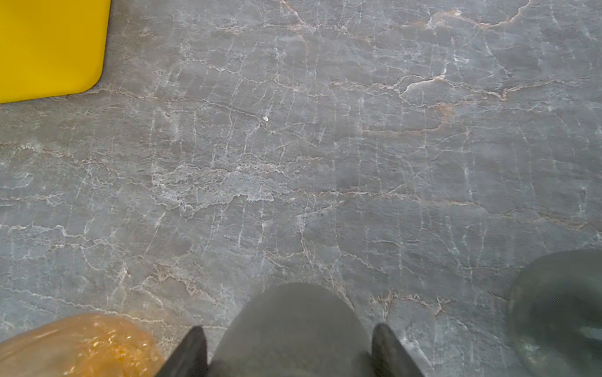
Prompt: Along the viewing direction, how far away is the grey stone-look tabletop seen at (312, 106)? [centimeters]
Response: The grey stone-look tabletop seen at (312, 106) sits 23.7 centimetres from the camera.

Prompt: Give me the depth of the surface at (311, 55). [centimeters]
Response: The distance from the camera to the surface at (311, 55) comes out to 25.1 centimetres.

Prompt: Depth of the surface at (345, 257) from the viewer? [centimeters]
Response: In camera coordinates, the surface at (345, 257) has a depth of 20.5 centimetres.

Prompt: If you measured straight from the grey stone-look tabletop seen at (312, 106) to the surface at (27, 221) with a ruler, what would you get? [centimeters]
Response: A straight line from the grey stone-look tabletop seen at (312, 106) to the surface at (27, 221) would be 23.5 centimetres long.

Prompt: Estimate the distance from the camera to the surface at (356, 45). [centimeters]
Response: The z-distance from the camera to the surface at (356, 45) is 25.3 centimetres.

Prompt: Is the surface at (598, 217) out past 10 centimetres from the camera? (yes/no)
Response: Yes

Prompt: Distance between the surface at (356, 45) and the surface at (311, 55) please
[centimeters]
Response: The 3D distance between the surface at (356, 45) and the surface at (311, 55) comes to 4.0 centimetres.

